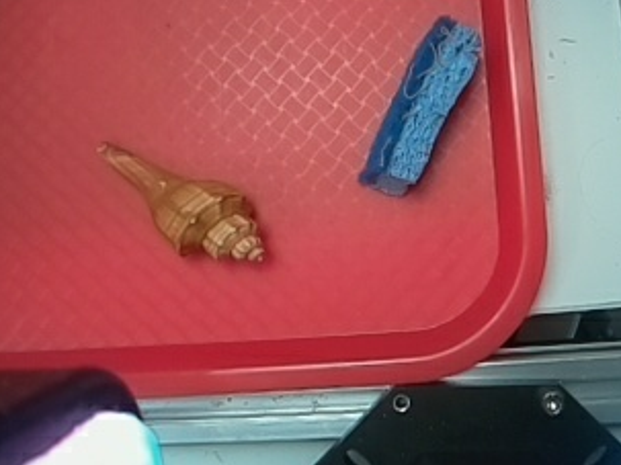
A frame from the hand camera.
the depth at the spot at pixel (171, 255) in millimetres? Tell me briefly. Somewhere near 314 mm.
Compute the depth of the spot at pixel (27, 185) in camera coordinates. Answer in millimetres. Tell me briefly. It's roughly 319 mm from the lens.
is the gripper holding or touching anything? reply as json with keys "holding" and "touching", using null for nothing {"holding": null, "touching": null}
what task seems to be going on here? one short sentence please the robot seems to be getting ready to pick up or sort small items on a red tray.
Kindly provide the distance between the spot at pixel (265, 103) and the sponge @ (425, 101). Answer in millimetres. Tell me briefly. The distance is about 73 mm.
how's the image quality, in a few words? a bit soft and low-res, but well lit
